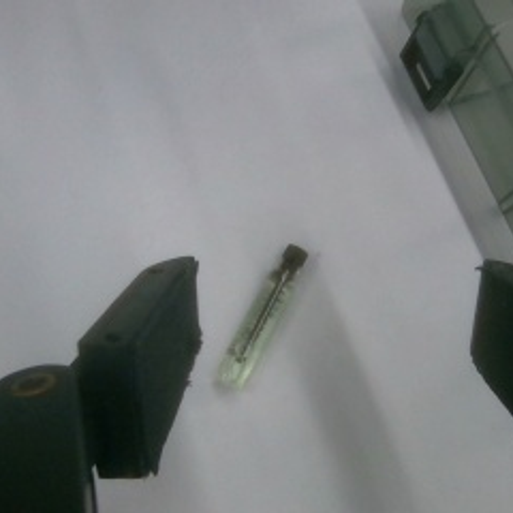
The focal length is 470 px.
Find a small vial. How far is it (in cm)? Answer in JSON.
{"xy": [268, 306], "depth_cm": 15.9}
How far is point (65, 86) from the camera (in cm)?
17.9
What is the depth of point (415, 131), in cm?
18.3
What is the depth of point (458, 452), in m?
0.15
